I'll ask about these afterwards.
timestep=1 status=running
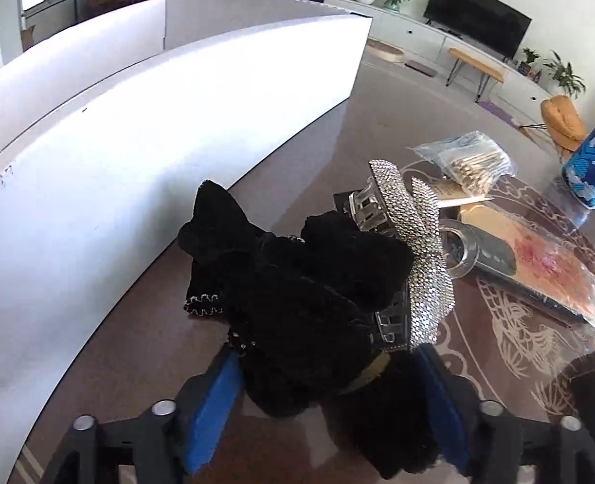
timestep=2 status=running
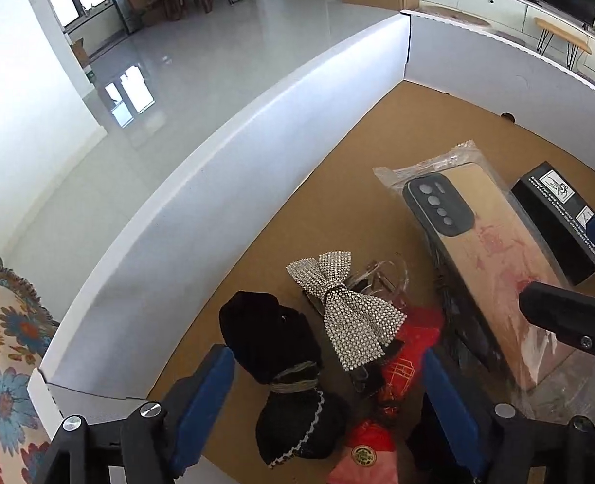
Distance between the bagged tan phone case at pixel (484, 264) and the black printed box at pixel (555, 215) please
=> 9.7 cm
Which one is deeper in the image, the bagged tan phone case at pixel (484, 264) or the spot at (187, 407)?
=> the bagged tan phone case at pixel (484, 264)
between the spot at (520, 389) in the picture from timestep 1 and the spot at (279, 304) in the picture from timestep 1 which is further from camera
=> the spot at (520, 389) in the picture from timestep 1
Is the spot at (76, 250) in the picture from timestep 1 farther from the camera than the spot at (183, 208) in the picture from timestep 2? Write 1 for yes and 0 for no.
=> 0
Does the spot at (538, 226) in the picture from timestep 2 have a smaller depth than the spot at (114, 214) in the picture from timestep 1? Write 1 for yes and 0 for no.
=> 0
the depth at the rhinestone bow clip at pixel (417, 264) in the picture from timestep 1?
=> 11.6 cm
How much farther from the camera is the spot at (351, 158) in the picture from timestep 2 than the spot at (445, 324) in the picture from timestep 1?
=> 11.7 cm
